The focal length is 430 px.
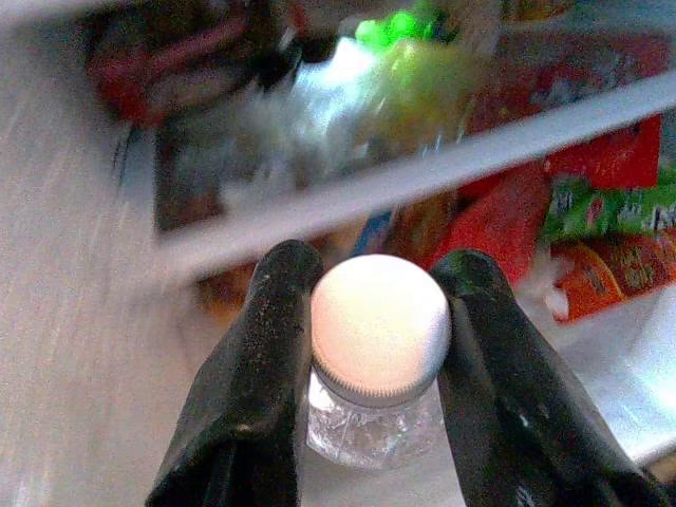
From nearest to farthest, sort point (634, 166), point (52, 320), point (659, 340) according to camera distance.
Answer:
1. point (52, 320)
2. point (634, 166)
3. point (659, 340)

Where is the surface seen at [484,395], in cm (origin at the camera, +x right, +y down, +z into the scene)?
(2.2, 2.1, 6.5)

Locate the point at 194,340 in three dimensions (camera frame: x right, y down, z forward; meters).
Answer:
(-0.123, 0.073, 0.364)

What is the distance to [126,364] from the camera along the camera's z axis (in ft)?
0.82

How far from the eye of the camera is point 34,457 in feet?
0.57

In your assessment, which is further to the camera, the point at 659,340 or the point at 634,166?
the point at 659,340

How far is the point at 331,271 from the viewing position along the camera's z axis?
0.09 metres

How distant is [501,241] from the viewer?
42.4 centimetres

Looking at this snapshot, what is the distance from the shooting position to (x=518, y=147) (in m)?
0.33

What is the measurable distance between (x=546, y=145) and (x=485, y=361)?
320 millimetres

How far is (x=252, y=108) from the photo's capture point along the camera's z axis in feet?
1.41

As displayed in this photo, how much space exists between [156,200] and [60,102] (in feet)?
0.39

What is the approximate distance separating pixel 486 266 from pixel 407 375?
0.096 ft

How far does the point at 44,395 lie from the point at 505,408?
0.20 metres

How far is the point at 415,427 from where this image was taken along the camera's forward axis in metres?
0.11

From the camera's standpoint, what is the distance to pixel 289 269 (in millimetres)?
87

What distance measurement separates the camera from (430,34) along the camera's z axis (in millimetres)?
470

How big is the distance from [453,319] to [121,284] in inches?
8.61

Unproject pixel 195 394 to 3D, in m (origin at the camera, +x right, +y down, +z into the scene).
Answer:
(-0.022, 0.021, 0.065)

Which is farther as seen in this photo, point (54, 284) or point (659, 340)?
point (659, 340)

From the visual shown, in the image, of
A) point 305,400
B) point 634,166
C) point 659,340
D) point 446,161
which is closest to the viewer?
point 305,400

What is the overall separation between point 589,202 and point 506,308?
412 mm

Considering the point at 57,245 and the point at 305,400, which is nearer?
the point at 305,400
